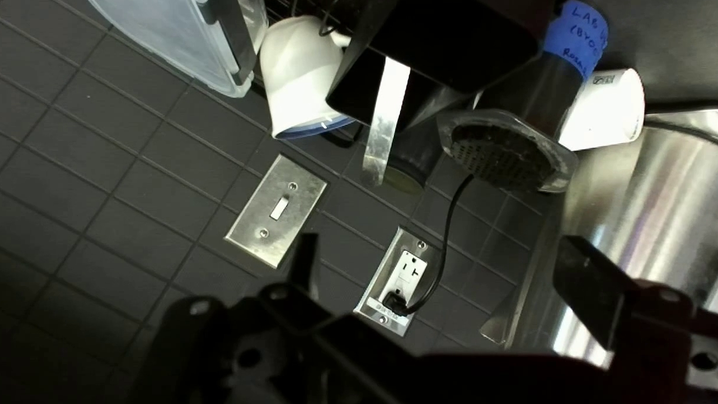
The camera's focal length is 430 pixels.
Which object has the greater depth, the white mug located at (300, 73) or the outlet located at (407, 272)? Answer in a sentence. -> Of the white mug located at (300, 73) and the outlet located at (407, 272), the more distant from the viewpoint is the outlet.
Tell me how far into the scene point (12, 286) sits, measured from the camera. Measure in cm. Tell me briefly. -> Point (12, 286) appears at a camera distance of 41.5 centimeters.
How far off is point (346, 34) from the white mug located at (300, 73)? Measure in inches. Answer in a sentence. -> From the white mug located at (300, 73) to point (346, 34) it is 2.3 inches.
